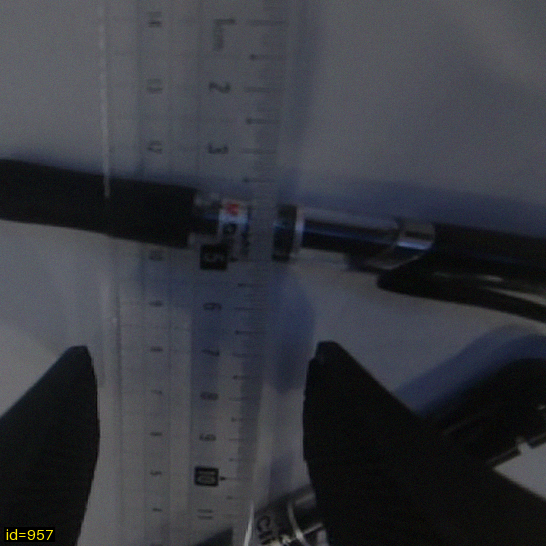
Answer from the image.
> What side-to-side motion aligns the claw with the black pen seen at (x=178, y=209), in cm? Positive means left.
0.3
